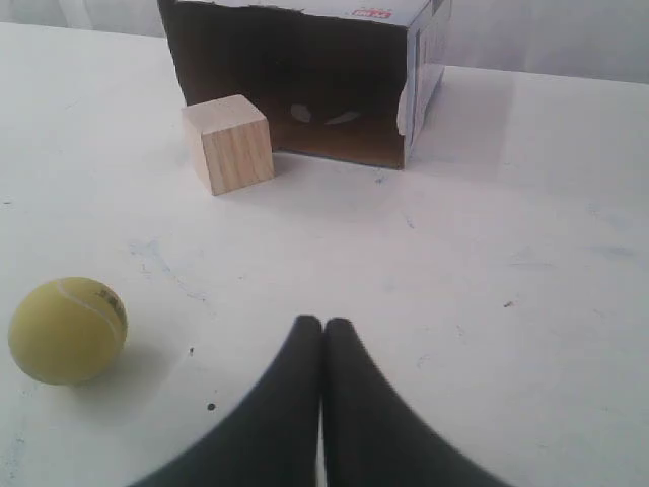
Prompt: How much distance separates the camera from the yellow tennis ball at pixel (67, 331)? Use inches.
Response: I'd estimate 10.2 inches.

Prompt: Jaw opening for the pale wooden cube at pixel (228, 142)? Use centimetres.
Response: Just about 7.2 centimetres.

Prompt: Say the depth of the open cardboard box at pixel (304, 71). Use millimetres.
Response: Estimated at 446 millimetres.

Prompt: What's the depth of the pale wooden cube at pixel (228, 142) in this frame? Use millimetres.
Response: I'd estimate 423 millimetres.

